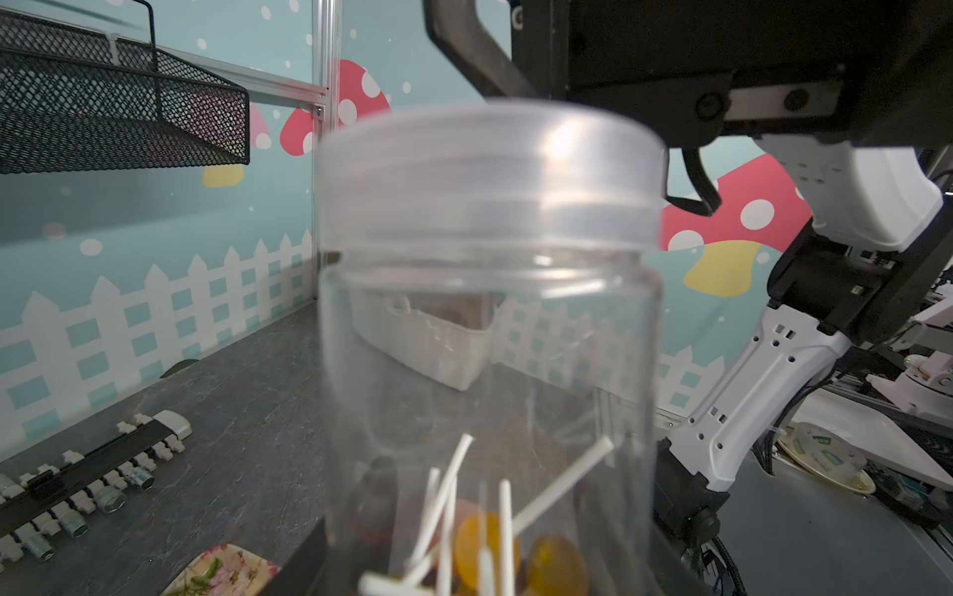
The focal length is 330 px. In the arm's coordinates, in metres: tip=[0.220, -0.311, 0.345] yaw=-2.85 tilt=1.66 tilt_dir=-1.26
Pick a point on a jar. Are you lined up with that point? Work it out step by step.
Jar: pixel (491, 292)
Going straight down, the gripper lands at: (481, 477)
Error right in the picture ≈ -0.009 m (measured in the arm's xy plane; from this camera angle, the point appears right of the landing spot)
Error up in the picture ≈ -0.009 m (measured in the arm's xy plane; from this camera angle, the point appears above the landing spot)
Picture right, in the arm's axes = (cos(yaw), sin(yaw)) = (cos(-2.85), sin(-2.85)) = (-0.958, -0.287)
Picture up, in the arm's axes = (-sin(yaw), cos(yaw)) = (0.287, -0.958)
Move = error right × picture right + error up × picture up = -0.009 × (-0.958, -0.287) + (-0.009) × (0.287, -0.958) = (0.006, 0.011) m
New position = tip + move = (0.220, -0.311) + (0.006, 0.011) = (0.226, -0.300) m
Distance to move = √(0.006² + 0.011²) = 0.013 m
Lined up (within 0.02 m)? 0.013 < 0.02, so yes
